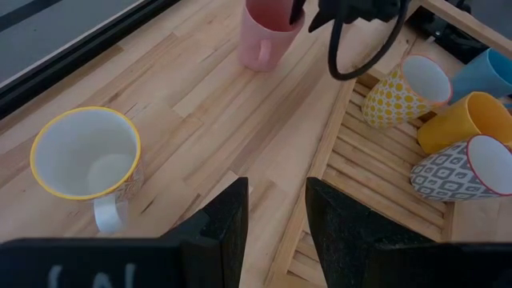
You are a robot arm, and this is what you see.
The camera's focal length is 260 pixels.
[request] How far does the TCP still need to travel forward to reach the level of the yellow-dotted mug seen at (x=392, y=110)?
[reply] Approximately 28.9 centimeters.
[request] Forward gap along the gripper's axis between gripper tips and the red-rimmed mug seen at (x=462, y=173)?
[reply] 20.9 centimeters or so.
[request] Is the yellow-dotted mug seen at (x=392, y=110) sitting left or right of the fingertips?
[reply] I'm going with right.
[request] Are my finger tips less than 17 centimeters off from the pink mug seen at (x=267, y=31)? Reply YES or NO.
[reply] NO
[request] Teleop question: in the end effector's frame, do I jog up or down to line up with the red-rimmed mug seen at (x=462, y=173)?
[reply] In the gripper's frame, pointing straight at the red-rimmed mug seen at (x=462, y=173) requires the gripper to move down.
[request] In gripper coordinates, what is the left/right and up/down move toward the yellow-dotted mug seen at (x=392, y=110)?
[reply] Move 19.2 centimeters to the right and 2.7 centimeters down.
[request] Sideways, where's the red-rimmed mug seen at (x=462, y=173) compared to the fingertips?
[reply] My estimate is 25.8 centimeters to the right.
